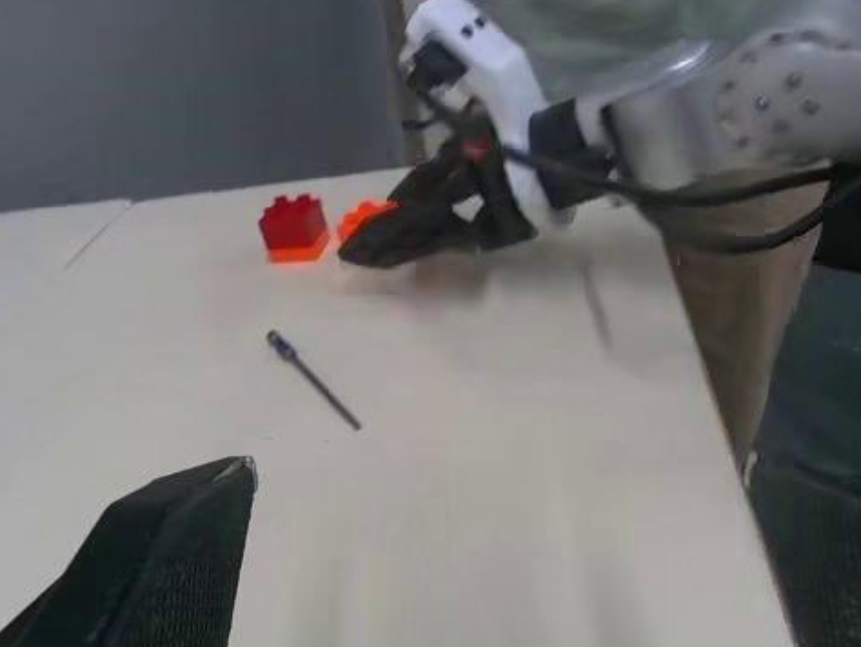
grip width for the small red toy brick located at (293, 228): 3.7 centimetres
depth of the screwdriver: 33.7 centimetres
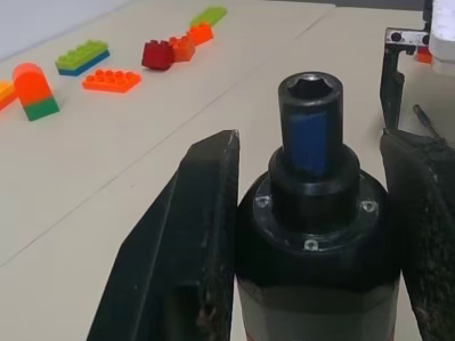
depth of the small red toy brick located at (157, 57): 49.2 centimetres
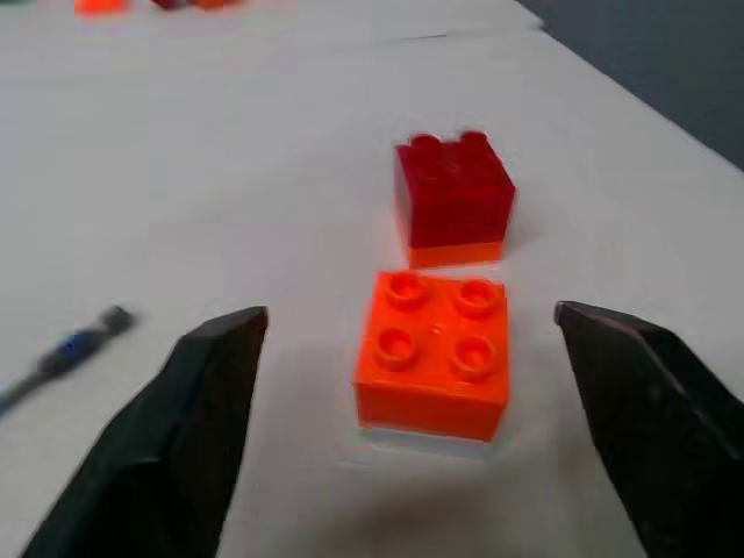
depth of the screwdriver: 12.9 centimetres
